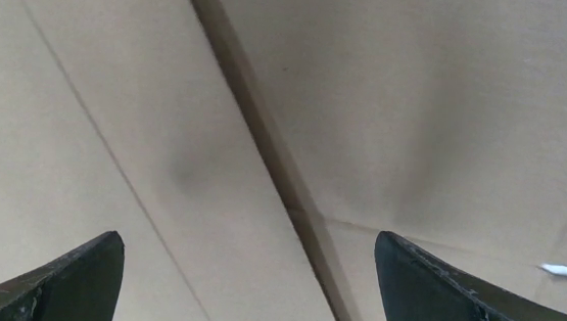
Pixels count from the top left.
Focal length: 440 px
What is the depth value of the point at 1,211? Answer in a sentence.
Its depth is about 20.2 centimetres.

State how much farther from the camera the point at 256,218 is than the point at 526,95. Answer in a sentence.
I'd say 3.7 centimetres.

Between the point at 256,218 and the point at 37,182, how far is it? Tell me briefly.
About 10.1 centimetres.

